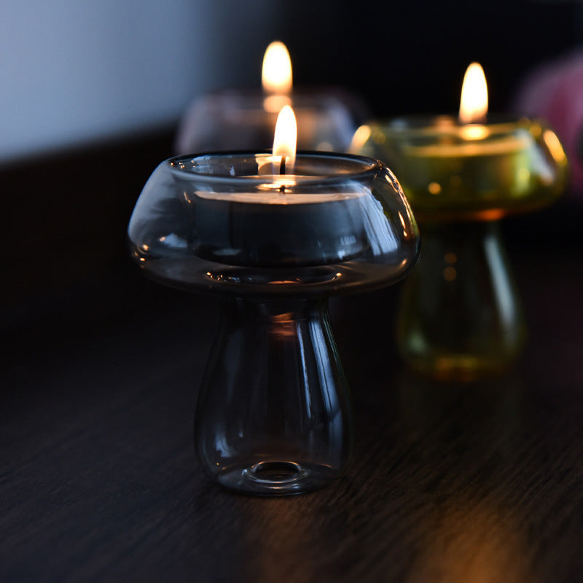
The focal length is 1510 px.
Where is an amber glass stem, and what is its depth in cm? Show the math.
Position in the image: (460, 303)
Edges: (457, 379), (464, 223)
Size in pixels = sqrt((464 - 457)**2 + (379 - 223)**2) = 156 px
Physical size ~ 4.6 cm
Distance = focal length * physical size / size in pixels = 1510 * 4.6 / 156 = 44.5 cm
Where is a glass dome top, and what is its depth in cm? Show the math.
Position in the image: (275, 224)
Edges: (130, 222), (415, 227)
Size in pixels = sqrt((415 - 130)**2 + (227 - 222)**2) = 285 px
Physical size ~ 6.1 cm
Distance = focal length * physical size / size in pixels = 1510 * 6.1 / 285 = 32.3 cm
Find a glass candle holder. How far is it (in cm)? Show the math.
Position in the image: (274, 298)
Edges: (271, 155), (274, 493)
Size in pixels = sqrt((274 - 271)**2 + (493 - 155)**2) = 338 px
Physical size ~ 7.5 cm
Distance = focal length * physical size / size in pixels = 1510 * 7.5 / 338 = 33.5 cm
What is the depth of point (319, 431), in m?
0.35
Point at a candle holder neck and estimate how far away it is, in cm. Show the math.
Position in the image: (273, 399)
Edges: (272, 492), (276, 302)
Size in pixels = sqrt((276 - 272)**2 + (492 - 302)**2) = 190 px
Physical size ~ 4.4 cm
Distance = focal length * physical size / size in pixels = 1510 * 4.4 / 190 = 35.0 cm
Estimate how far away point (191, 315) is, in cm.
51.0
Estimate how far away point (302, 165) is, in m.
0.36
